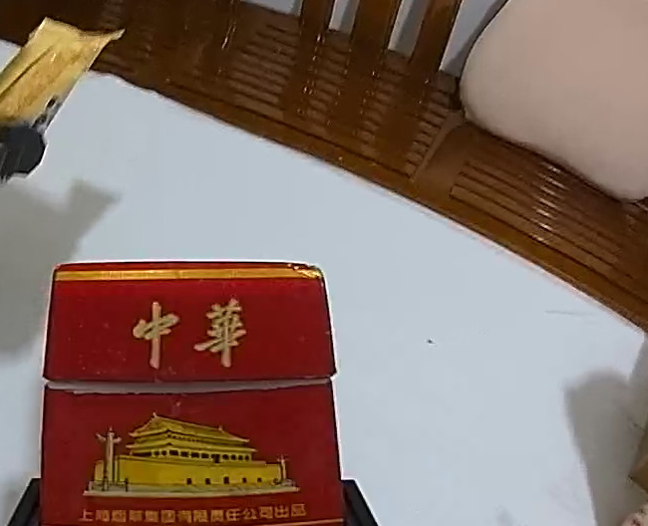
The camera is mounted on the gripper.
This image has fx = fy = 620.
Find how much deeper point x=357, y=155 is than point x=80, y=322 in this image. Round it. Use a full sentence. The distance from the camera to point x=357, y=155 exceeds that to point x=80, y=322 by 84 cm.
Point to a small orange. There isn't a small orange in this view.
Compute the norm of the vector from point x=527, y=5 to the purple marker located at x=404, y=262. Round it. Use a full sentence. I can't answer that: there isn't a purple marker in the photo.
